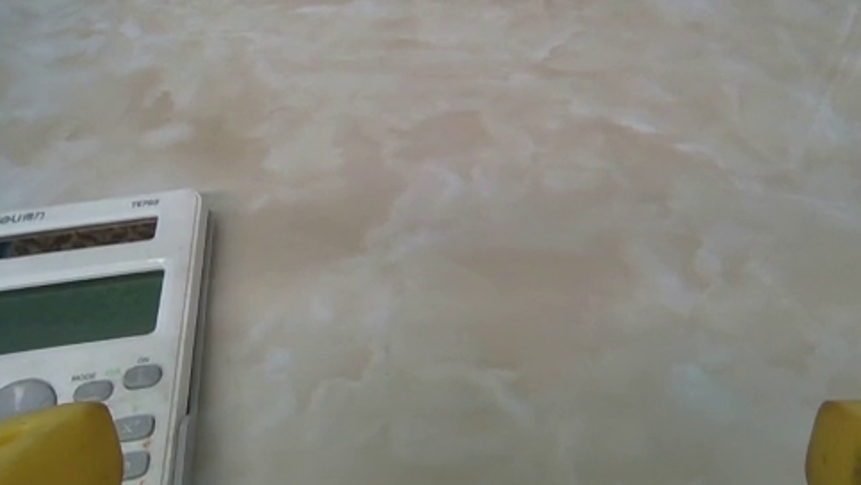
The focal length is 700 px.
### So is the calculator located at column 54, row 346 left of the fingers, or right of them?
Left.

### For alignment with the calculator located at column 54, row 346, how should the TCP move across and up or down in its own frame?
10.8 cm to the left, 4.9 cm down.

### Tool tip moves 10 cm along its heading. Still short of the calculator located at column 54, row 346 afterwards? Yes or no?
No.

